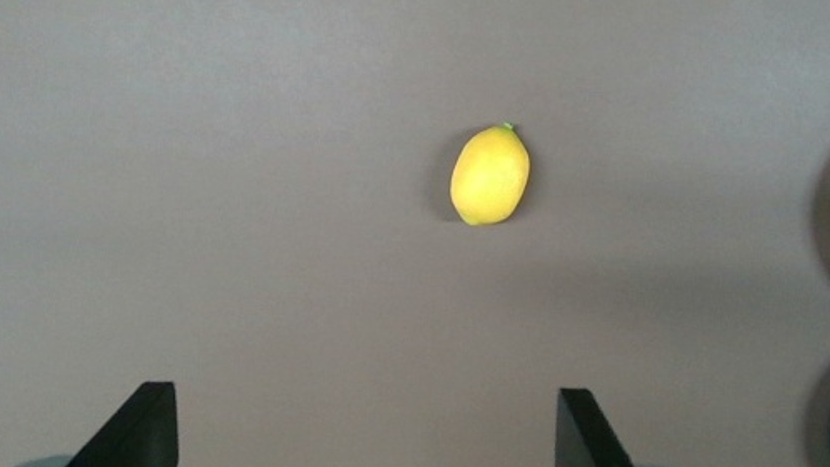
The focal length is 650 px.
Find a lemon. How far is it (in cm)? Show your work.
Position in the image: (490, 175)
Edges: (490, 127), (490, 222)
Size in the image = 222 - 127 = 95 px
True size ≈ 8.1 cm
Distance from the camera = focal length · true size / size in the image = 650 · 8.1 / 95 = 55.4 cm
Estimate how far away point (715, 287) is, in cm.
58.8
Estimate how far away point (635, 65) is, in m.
0.576
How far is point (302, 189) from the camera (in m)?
0.607
